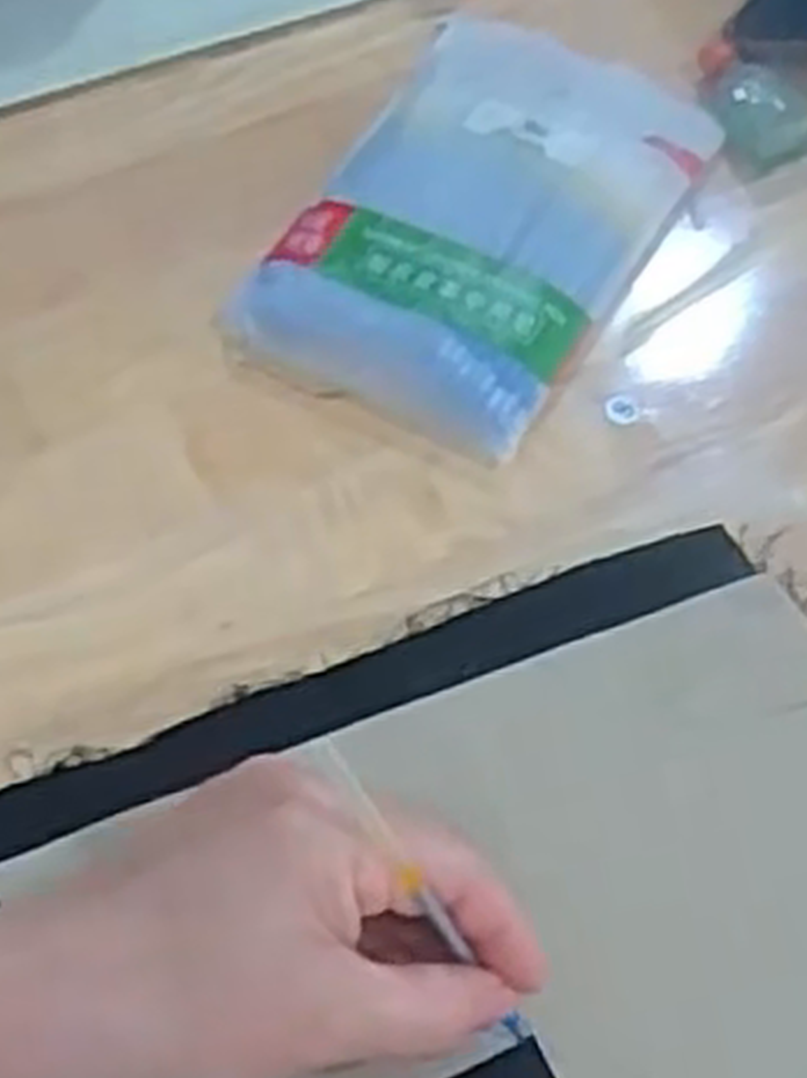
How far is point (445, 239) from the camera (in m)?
0.529
